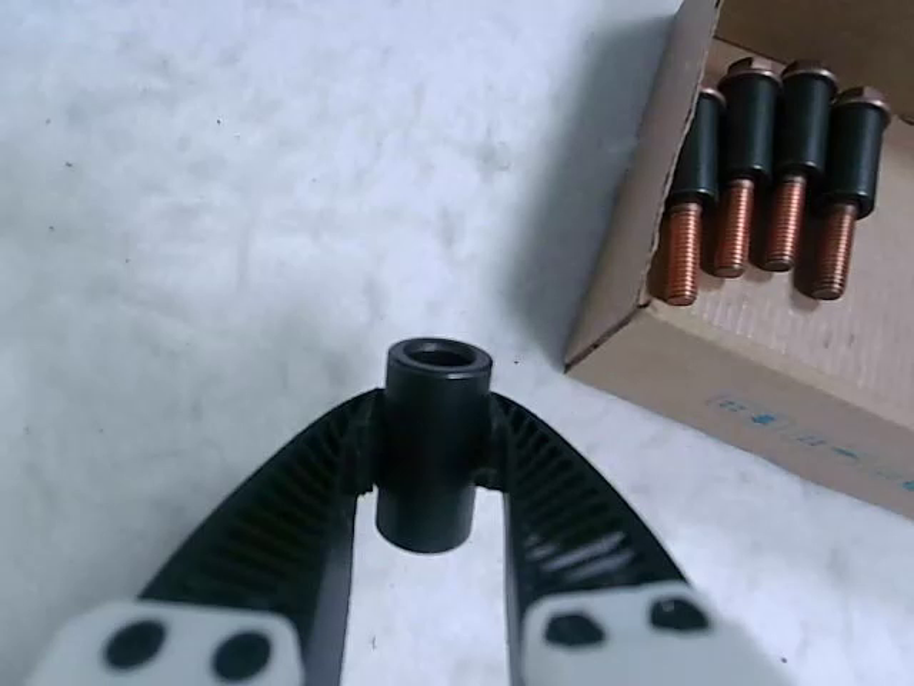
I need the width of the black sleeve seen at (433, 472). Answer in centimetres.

Roughly 2.1cm

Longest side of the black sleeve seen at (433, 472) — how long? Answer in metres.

Roughly 0.042m

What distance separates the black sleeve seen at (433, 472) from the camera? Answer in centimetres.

Roughly 12.0cm

